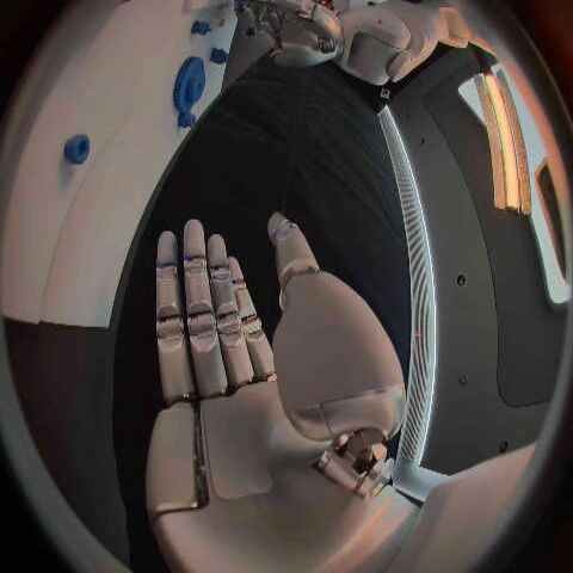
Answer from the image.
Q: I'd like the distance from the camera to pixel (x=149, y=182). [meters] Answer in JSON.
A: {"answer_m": 0.146}
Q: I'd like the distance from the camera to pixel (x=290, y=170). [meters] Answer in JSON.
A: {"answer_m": 0.719}
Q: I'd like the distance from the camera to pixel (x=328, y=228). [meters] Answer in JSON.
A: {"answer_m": 0.777}
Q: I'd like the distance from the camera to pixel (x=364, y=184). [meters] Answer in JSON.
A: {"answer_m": 1.010}
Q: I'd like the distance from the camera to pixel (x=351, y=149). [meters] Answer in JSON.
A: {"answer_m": 1.032}
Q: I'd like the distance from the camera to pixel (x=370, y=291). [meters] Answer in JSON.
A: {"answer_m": 0.859}
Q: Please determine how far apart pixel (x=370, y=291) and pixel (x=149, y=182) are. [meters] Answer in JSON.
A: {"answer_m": 0.999}
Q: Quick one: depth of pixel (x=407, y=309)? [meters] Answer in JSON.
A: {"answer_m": 1.029}
